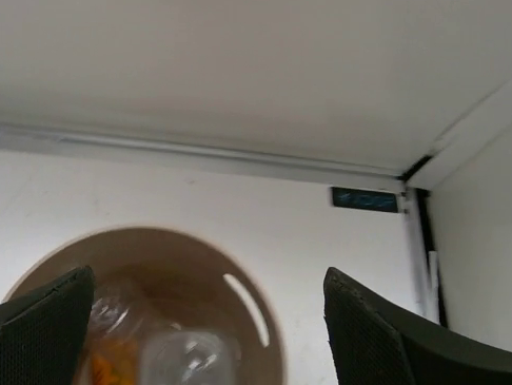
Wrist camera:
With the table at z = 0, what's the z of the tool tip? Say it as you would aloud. thirty-seven centimetres
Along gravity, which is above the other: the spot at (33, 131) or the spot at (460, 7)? the spot at (460, 7)
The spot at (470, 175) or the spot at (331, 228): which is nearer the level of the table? the spot at (331, 228)
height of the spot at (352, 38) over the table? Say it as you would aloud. twenty-two centimetres
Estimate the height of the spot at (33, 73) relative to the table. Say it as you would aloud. eleven centimetres
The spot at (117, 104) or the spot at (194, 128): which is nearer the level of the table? the spot at (194, 128)
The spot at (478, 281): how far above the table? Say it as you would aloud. three centimetres
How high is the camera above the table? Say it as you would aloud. fifty-two centimetres
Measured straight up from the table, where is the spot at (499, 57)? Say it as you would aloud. twenty-four centimetres
